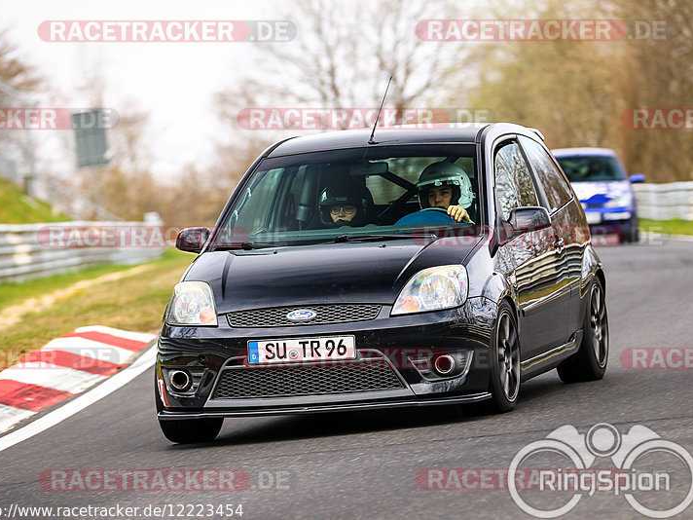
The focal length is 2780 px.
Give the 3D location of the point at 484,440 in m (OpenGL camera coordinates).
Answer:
(0.64, -0.84, -12.90)

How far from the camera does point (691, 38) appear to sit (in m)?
77.8

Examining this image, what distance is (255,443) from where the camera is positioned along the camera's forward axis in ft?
47.1

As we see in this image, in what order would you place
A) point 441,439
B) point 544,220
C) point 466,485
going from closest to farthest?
point 466,485 < point 441,439 < point 544,220

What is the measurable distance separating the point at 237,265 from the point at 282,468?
2.62 m

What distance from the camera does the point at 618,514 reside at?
970cm

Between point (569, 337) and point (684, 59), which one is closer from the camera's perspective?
point (569, 337)

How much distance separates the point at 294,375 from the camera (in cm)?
1378

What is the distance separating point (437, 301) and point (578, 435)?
1401 millimetres

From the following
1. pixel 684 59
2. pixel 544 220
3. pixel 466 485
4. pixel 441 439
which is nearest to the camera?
pixel 466 485

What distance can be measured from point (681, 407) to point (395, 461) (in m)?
2.77

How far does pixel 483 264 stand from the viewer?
14.5 meters

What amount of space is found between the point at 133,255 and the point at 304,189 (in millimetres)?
59839

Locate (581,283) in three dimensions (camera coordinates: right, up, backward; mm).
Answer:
(1495, -152, -17696)

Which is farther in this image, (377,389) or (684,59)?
(684,59)

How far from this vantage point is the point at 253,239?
52.5 ft

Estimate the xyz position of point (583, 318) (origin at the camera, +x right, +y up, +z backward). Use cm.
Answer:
(151, -38, -1774)

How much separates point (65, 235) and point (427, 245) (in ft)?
153

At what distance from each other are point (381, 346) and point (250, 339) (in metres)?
0.68

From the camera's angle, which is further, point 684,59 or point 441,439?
point 684,59

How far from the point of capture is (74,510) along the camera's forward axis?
11389 mm

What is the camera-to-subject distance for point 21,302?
138 feet

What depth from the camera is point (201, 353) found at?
14.0 metres
